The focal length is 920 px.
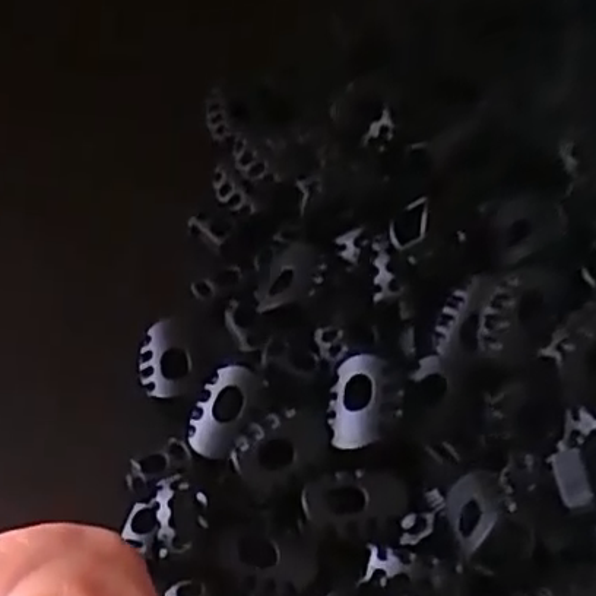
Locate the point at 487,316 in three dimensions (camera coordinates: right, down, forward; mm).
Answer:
(37, 5, 197)

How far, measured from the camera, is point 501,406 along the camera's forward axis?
197mm

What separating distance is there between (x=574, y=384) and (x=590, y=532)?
1.13 inches

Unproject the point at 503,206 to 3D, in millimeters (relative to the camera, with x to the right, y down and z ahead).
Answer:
(44, -19, 220)

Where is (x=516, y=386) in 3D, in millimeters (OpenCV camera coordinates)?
(43, 19, 195)

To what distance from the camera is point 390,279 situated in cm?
21.0

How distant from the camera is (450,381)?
0.659 feet

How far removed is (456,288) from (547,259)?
0.018 m

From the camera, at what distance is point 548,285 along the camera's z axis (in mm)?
200

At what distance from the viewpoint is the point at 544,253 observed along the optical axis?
20.4 cm

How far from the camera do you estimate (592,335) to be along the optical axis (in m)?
0.190

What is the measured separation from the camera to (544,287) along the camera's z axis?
0.654ft

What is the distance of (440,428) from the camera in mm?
196

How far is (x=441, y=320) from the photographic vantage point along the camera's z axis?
0.672 ft

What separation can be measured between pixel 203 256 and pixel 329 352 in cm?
5.1

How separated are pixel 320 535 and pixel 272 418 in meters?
0.027
